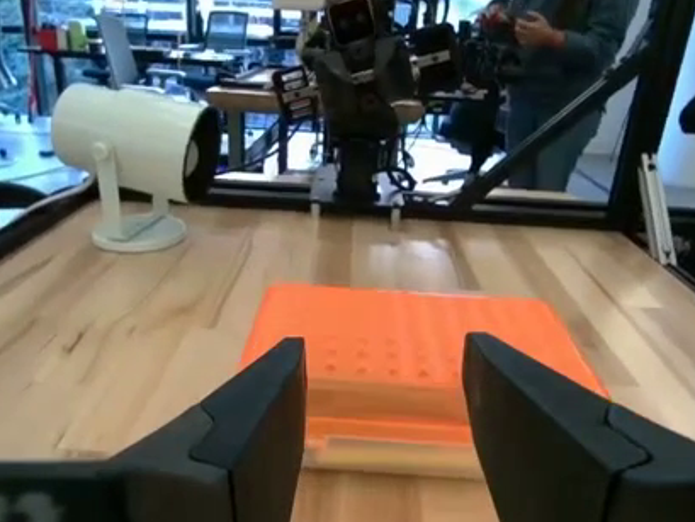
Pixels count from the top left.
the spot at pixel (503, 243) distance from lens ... 26.9 inches
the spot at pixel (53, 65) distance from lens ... 173.8 inches
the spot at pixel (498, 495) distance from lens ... 3.5 inches
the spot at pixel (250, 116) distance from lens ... 86.8 inches
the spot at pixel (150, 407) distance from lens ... 14.1 inches
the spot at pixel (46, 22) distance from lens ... 160.9 inches
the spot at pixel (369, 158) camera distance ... 28.7 inches
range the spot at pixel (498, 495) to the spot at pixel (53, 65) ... 205.1 inches
